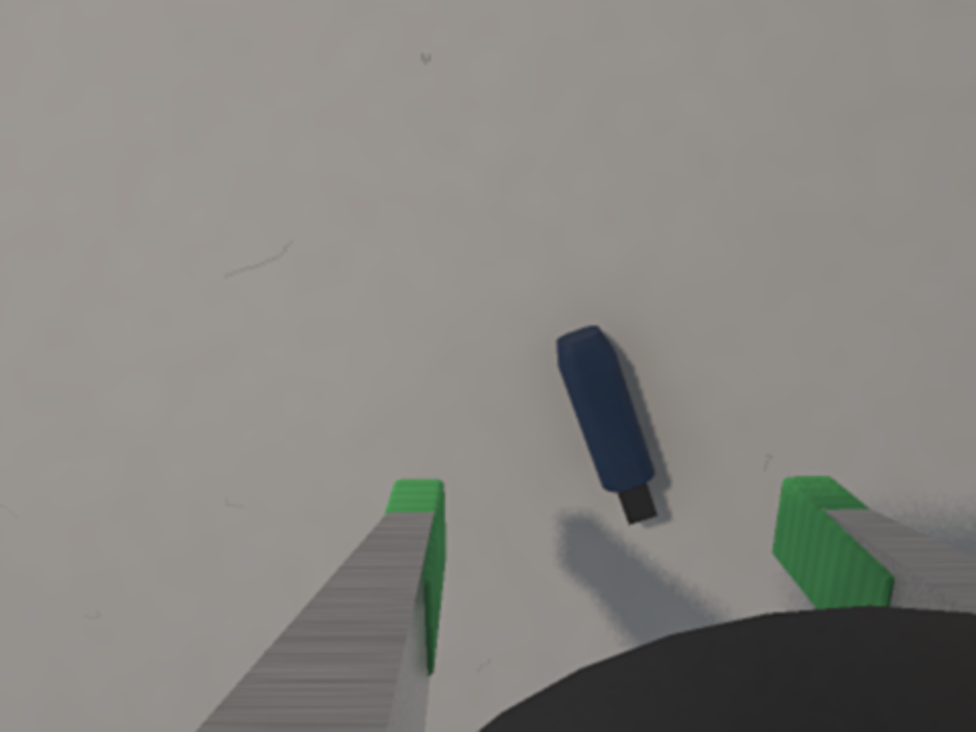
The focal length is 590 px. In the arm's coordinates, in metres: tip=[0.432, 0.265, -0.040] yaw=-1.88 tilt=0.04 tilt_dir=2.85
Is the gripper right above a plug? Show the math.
Plug: pixel (606, 419)
Going straight down, the gripper lands at: (572, 412)
Error right in the picture ≈ 0.006 m
Error up in the picture ≈ 0.003 m
Picture right, in the arm's axes = (cos(yaw), sin(yaw)) = (cos(-1.88), sin(-1.88)) = (-0.304, -0.953)
Picture up, in the arm's axes = (-sin(yaw), cos(yaw)) = (0.953, -0.304)
Move = error right × picture right + error up × picture up = 0.006 × (-0.304, -0.953) + 0.003 × (0.953, -0.304) = (0.001, -0.007) m
New position = tip + move = (0.432, 0.265) + (0.001, -0.007) = (0.433, 0.258) m
Distance to move = √(0.001² + (-0.007)²) = 0.007 m
Lined up (within 0.02 m)? 0.007 < 0.02, so yes
